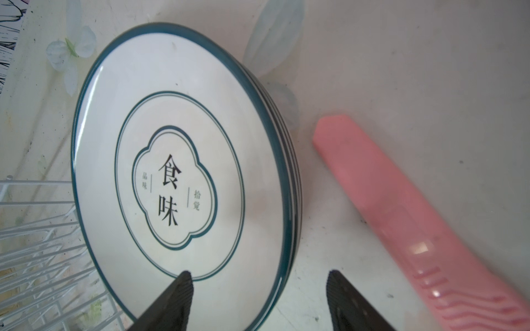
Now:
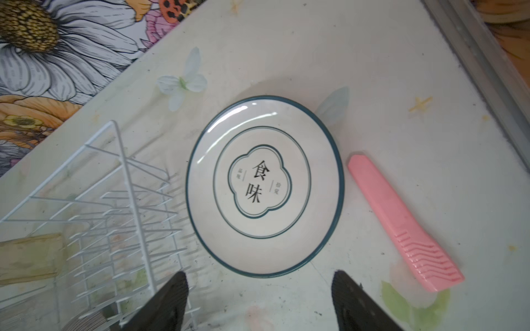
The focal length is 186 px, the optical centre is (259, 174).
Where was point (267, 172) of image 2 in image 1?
[178, 175]
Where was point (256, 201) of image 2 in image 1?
[173, 223]
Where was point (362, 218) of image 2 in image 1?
[349, 234]
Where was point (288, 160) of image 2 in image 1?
[204, 149]
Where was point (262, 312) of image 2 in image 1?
out of view
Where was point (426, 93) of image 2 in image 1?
out of view
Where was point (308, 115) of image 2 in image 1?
[206, 49]
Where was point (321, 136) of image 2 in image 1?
[239, 91]
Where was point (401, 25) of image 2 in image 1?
out of view
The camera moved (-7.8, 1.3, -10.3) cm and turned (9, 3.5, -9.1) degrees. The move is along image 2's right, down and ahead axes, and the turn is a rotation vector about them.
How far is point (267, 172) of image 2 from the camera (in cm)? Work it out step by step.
In image 1: (178, 175)
Lens distortion: small
Without the rotation = (178, 175) rotated by (-9, -3.5, 9.1) degrees = (162, 190)
Parallax in x = 162 - 267 = -105 px
Pixels from centre = 162 - 259 = -97 px
Depth = (focal length * move right - pixels from centre * move ahead) / parallax = (186 * (-7.8) - (-97) * (-10.3)) / (-105) = (-1450.8 - 999.1) / (-105) = -2449.9 / (-105) = 23.3 cm
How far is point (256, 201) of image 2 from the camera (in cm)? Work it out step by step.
In image 1: (173, 223)
Lens distortion: small
Without the rotation = (173, 223) rotated by (-9, -3.5, 9.1) degrees = (144, 241)
Parallax in x = 144 - 256 = -112 px
Pixels from centre = 144 - 259 = -115 px
Depth = (focal length * move right - pixels from centre * move ahead) / parallax = (186 * (-7.8) - (-115) * (-10.3)) / (-112) = (-1450.8 - 1184.5) / (-112) = -2635.3 / (-112) = 23.5 cm
